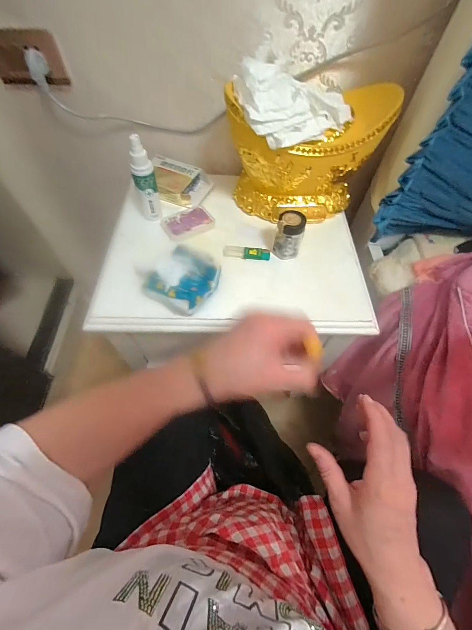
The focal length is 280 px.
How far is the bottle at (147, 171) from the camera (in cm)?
48.9
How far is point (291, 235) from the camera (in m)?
0.462
